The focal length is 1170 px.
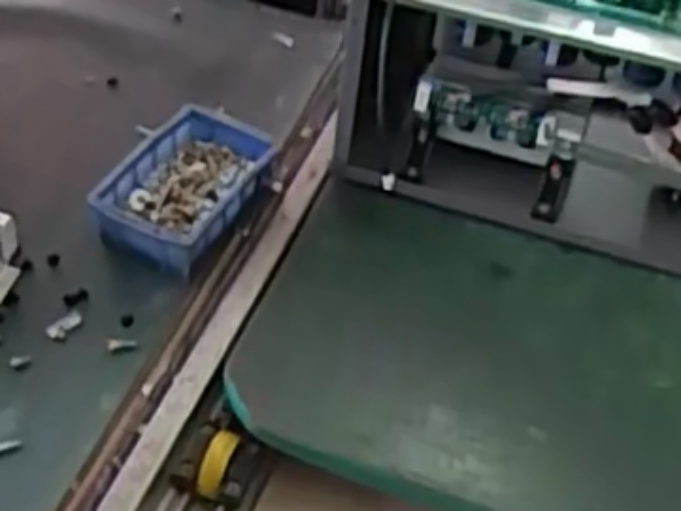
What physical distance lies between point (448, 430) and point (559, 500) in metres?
0.09

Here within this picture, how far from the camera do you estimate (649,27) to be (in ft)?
2.76

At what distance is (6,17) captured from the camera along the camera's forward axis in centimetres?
109.1

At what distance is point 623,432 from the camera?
2.706ft

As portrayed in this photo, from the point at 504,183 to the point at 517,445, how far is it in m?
0.24

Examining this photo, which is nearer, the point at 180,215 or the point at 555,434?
the point at 555,434

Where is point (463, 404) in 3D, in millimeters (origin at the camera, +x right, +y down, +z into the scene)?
(85, 104, 827)

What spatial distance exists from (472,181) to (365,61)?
141mm

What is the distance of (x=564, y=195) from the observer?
3.129 ft

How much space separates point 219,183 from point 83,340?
0.17 metres

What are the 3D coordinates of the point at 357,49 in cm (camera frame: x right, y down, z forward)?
(1.2, -15.8, 90.0)

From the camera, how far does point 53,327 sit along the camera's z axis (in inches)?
33.69

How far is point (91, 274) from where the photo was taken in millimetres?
896

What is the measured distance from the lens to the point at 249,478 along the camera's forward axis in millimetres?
819

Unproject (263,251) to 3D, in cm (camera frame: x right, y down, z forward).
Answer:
(-6.1, -0.3, 91.9)

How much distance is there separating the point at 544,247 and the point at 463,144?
0.350 ft

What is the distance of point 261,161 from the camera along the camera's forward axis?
0.94 meters

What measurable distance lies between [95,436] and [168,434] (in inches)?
1.98

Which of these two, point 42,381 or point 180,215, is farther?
point 180,215

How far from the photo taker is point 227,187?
93.0 centimetres
